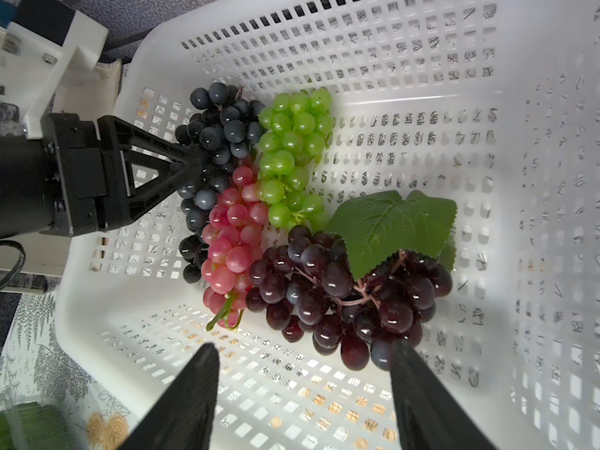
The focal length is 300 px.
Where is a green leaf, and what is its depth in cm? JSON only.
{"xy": [392, 225], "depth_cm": 16.8}
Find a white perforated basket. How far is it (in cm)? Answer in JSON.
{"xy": [566, 148], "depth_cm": 13.9}
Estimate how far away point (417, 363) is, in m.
0.083
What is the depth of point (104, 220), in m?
0.183
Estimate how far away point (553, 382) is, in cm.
12.6
